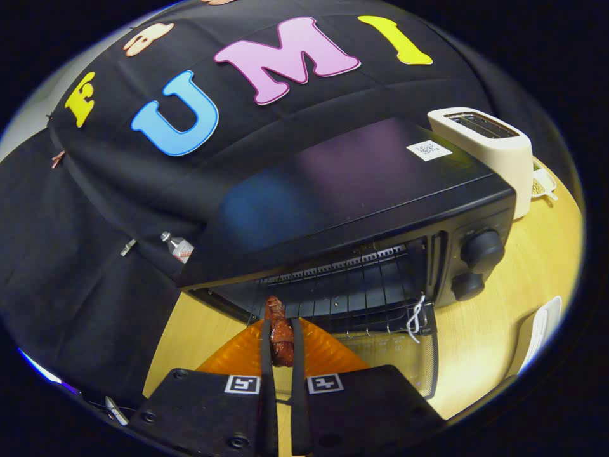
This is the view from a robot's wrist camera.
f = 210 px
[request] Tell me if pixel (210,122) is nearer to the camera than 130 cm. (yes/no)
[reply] yes
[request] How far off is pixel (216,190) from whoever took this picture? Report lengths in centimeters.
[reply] 72.6 cm
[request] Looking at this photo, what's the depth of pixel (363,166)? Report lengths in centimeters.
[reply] 18.9 cm
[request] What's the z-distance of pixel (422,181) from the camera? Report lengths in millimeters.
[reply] 134 mm
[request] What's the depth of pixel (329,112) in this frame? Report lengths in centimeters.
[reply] 53.6 cm
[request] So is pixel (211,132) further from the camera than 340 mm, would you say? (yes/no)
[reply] yes
